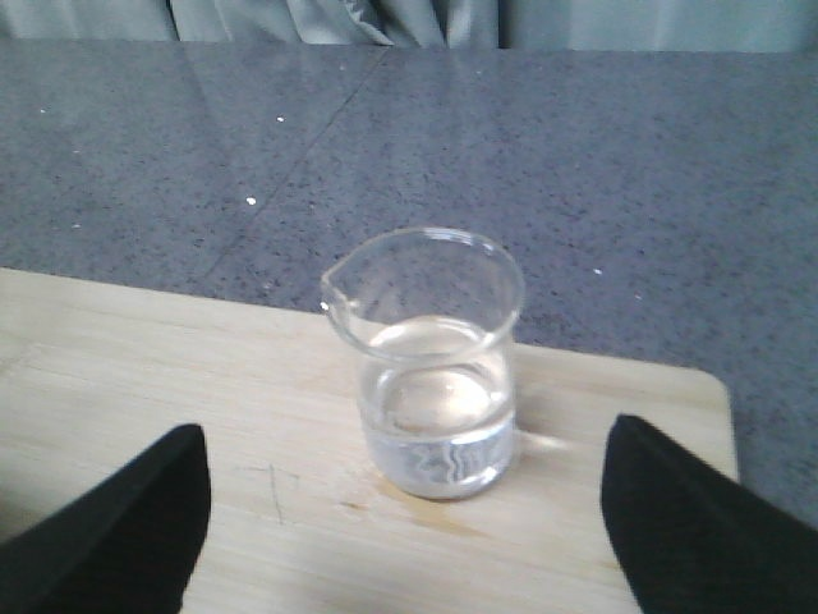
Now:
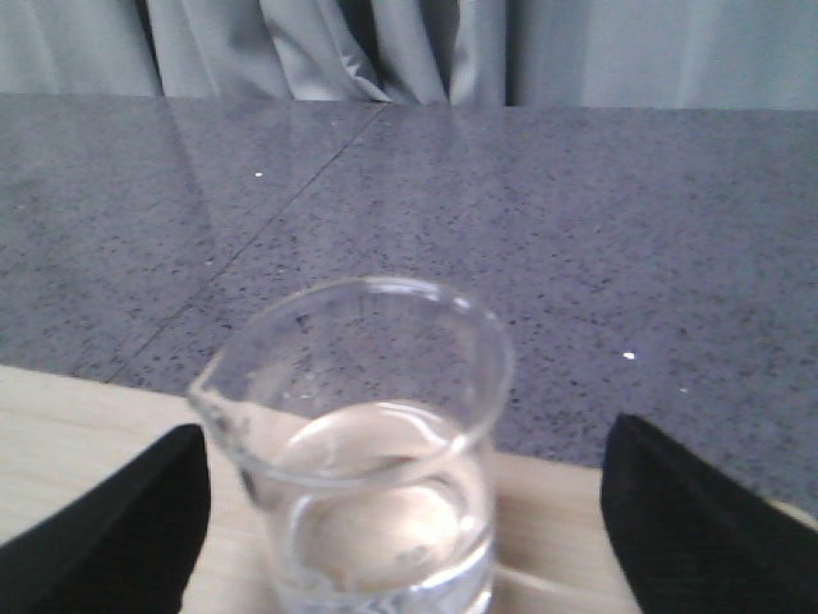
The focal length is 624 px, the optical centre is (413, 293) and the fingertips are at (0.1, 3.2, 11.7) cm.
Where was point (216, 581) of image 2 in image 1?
[307, 424]
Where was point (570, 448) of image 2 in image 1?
[551, 340]
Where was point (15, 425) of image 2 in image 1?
[134, 327]
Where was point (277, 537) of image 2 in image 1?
[368, 396]
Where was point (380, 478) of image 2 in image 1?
[436, 362]
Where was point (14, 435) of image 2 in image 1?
[135, 334]
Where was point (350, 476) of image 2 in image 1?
[417, 360]
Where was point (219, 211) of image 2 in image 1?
[251, 154]
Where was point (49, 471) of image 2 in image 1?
[169, 357]
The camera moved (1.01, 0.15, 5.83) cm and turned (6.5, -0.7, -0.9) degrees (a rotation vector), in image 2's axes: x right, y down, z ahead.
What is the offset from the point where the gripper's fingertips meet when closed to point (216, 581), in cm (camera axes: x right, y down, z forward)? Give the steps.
Same point in image 1: (307, 424)
Lens distortion: small
With the camera's turn undone = (307, 424) rotated by (-6.5, 0.7, 0.9) degrees = (309, 498)
Shift in x = 309 − 216 = 93 px
Pixels from centre = 309 − 413 = -104 px
Depth = (focal length × move right − pixels from centre × move ahead) / shift = (624 × 1.01 − (-104) × 5.83) / 93 = (630.24 − (-606.32)) / 93 = 1236.56 / 93 = 13.3 cm
Right of the camera = (x − centre x) × depth / focal length = (216 − 413) × 13.3 / 624 = -4.2 cm
Down from the camera = (y − centre y) × depth / focal length = (581 − 293) × 13.3 / 624 = 6.1 cm
Offset = (right, down, depth) − fingertips = (-4.2, 6.1, 13.3) − (0.1, 3.2, 11.7) = (-4.3, 2.9, 1.6) cm
Between the fingers? no
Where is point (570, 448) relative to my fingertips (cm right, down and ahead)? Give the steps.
Same point in image 1: (551, 340)
Lens distortion: small
With the camera's turn undone = (551, 340) rotated by (-6.5, 0.7, 0.9) degrees = (560, 415)
Shift in y = 415 − 448 = -33 px
Pixels from centre = 415 − 293 = 122 px
Depth = (focal length × move down − pixels from centre × move ahead) / shift = (624 × 0.15 − 122 × 5.83) / (-33) = (93.6 − 711.26) / (-33) = -617.66 / (-33) = 18.7 cm
Right of the camera = (x − centre x) × depth / focal length = (570 − 413) × 18.7 / 624 = 4.7 cm
Down from the camera = (y − centre y) × depth / focal length = (448 − 293) × 18.7 / 624 = 4.6 cm
Offset = (right, down, depth) − fingertips = (4.7, 4.6, 18.7) − (0.1, 3.2, 11.7) = (4.6, 1.4, 7.0) cm
Between the fingers? no
